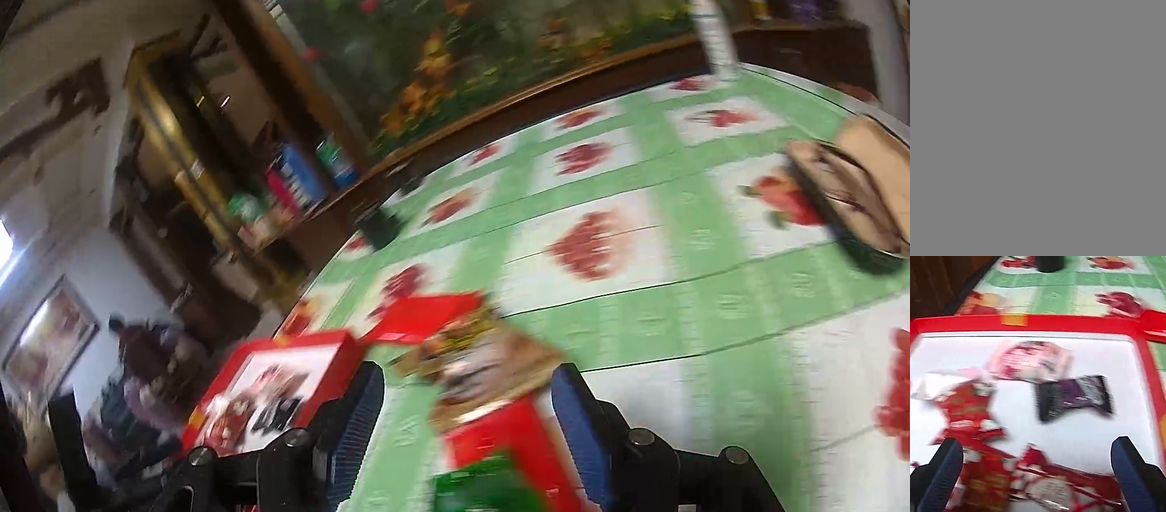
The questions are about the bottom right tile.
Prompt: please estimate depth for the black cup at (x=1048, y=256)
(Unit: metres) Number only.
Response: 0.408

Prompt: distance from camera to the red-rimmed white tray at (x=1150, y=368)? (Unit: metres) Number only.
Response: 0.208

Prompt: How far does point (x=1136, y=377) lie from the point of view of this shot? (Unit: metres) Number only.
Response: 0.225

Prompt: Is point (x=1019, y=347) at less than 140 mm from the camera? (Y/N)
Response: N

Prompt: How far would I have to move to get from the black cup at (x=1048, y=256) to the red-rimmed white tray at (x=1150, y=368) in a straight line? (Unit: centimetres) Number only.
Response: 30.4

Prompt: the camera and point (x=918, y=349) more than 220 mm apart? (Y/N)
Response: Y

